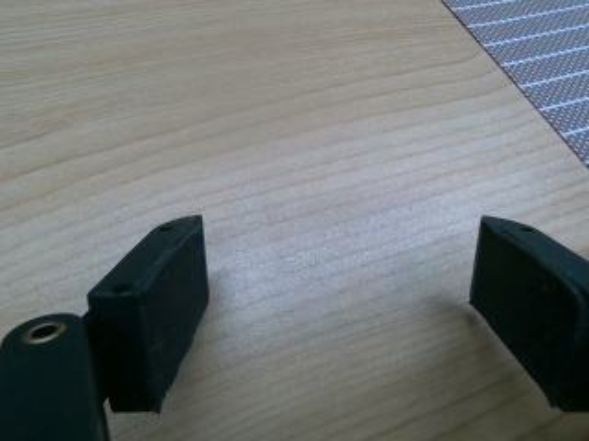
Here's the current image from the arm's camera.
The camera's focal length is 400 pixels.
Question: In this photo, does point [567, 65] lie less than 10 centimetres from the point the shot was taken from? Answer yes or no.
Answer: no

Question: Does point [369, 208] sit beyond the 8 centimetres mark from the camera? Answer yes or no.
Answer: yes

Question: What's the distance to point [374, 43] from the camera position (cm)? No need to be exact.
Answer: Depth: 16 centimetres.

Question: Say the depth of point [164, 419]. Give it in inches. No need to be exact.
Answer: Roughly 4 inches.

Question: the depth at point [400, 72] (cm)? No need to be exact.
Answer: Around 15 centimetres.

